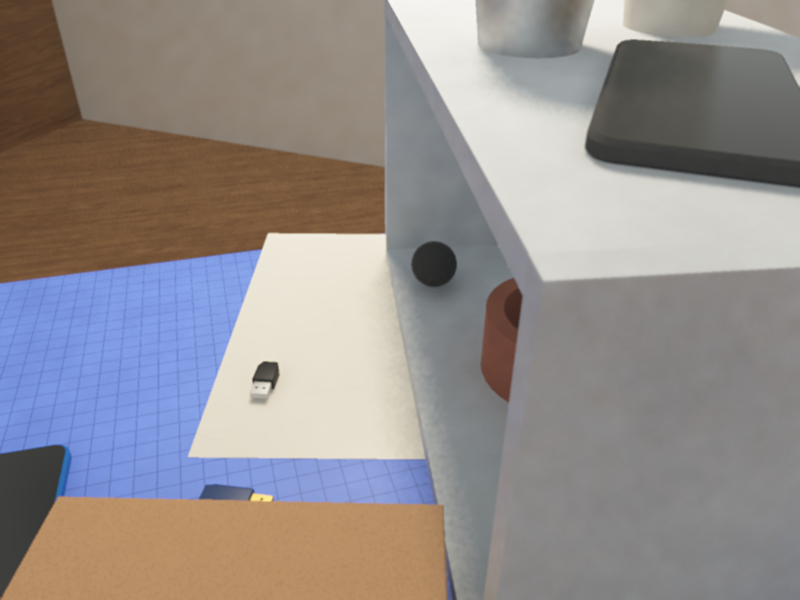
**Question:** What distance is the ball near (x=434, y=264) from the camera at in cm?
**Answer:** 52.7

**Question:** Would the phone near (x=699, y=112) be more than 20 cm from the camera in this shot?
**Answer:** yes

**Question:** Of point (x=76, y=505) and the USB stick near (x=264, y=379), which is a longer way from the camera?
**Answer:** USB stick near (x=264, y=379)

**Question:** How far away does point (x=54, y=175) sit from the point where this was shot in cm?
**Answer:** 292.1

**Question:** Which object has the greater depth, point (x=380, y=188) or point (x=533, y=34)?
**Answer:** point (x=380, y=188)

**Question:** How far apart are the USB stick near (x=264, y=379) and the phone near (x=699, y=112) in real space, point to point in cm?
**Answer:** 32.0

